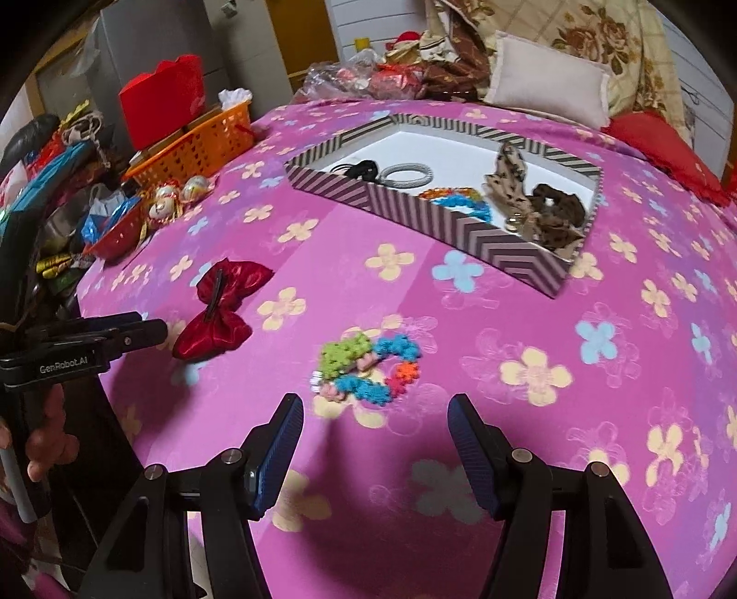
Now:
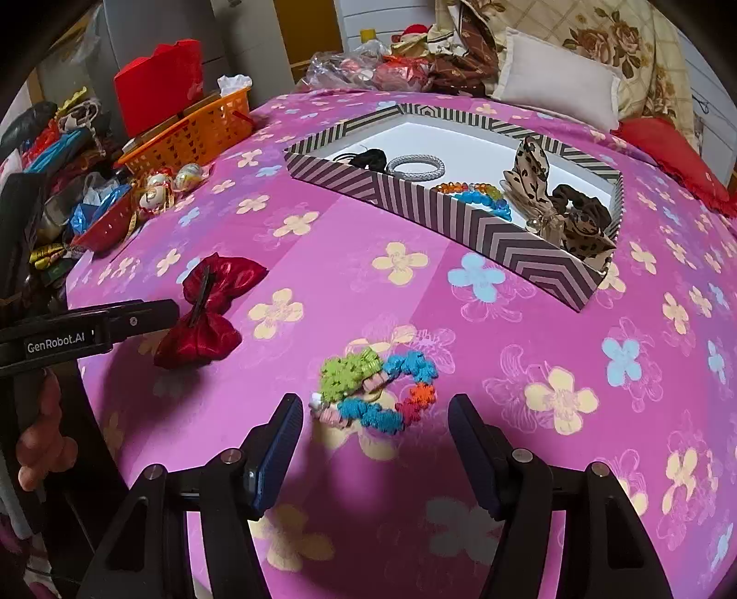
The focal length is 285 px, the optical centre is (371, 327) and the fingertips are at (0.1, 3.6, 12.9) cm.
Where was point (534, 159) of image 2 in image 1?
[512, 162]
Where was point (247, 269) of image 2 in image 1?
[255, 271]
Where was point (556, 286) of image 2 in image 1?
[530, 275]
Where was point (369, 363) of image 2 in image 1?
[360, 344]
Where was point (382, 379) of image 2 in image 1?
[373, 358]
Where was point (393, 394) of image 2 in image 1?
[382, 371]
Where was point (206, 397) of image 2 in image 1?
[220, 382]
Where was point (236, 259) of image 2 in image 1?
[245, 262]
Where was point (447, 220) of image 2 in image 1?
[430, 223]
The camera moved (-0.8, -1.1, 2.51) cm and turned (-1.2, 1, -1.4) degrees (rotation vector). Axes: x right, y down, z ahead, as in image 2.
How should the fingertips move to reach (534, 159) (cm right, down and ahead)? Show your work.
In image 1: (512, 162)
Lens distortion: too large to triangulate
Depth ~ 17.5 cm
Right of the camera ~ 13.4 cm
Down from the camera ~ -13.8 cm
Offset = (right, down, depth) - fingertips = (13.4, -13.8, 17.5) - (0.1, 3.6, 12.9) = (13.3, -17.4, 4.6) cm
Would the fingertips close on that exact spot? no
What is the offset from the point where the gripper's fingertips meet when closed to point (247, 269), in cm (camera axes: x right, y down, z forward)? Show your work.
In image 1: (255, 271)
Lens distortion: small
With the camera's turn undone = (255, 271) rotated by (1.2, -1, 1.4) degrees = (250, 261)
Disparity in y = 261 - 269 = -8 px, too small to triangulate
Depth ~ 19.5 cm
Right of the camera ~ -9.2 cm
Down from the camera ~ -4.3 cm
Offset = (right, down, depth) - fingertips = (-9.2, -4.3, 19.5) - (0.1, 3.6, 12.9) = (-9.3, -7.9, 6.6) cm
Would the fingertips close on that exact spot? no
